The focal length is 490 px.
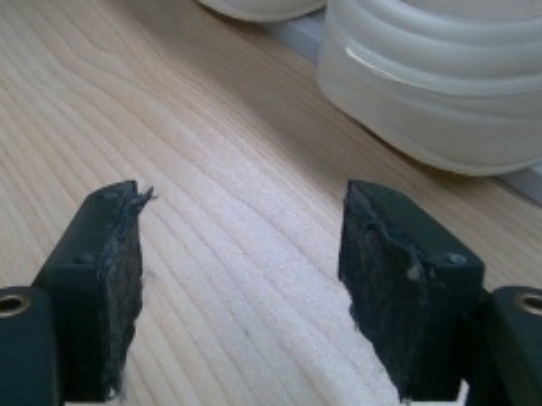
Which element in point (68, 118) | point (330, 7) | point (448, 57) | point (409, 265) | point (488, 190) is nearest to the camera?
point (409, 265)

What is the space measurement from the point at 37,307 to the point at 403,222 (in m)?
0.060

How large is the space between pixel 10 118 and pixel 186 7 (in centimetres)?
10.3

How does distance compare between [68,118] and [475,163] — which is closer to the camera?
[475,163]

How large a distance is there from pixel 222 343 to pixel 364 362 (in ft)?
0.141

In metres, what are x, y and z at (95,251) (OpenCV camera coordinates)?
(-0.027, 0.008, 0.073)

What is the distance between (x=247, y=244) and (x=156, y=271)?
33 mm

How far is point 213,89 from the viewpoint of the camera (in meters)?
0.213

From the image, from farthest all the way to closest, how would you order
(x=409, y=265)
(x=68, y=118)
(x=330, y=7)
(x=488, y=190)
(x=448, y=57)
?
1. (x=68, y=118)
2. (x=488, y=190)
3. (x=330, y=7)
4. (x=448, y=57)
5. (x=409, y=265)

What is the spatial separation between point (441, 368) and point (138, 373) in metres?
0.101

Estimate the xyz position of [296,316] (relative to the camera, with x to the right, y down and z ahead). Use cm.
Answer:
(0.8, 3.6, 15.9)

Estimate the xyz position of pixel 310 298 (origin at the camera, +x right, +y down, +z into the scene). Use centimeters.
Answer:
(1.2, 3.1, 16.3)

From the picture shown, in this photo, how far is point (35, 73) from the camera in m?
0.225

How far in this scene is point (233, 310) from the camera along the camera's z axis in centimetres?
16.1

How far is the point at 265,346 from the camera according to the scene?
0.507ft

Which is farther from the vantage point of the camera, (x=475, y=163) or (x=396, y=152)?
(x=396, y=152)

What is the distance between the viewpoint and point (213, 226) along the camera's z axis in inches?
6.98

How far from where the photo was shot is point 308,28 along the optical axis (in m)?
0.215

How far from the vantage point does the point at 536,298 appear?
0.075 m

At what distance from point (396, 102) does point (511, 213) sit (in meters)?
0.064

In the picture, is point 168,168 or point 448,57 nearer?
point 448,57

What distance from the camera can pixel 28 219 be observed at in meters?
0.181

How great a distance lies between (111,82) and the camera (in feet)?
0.717
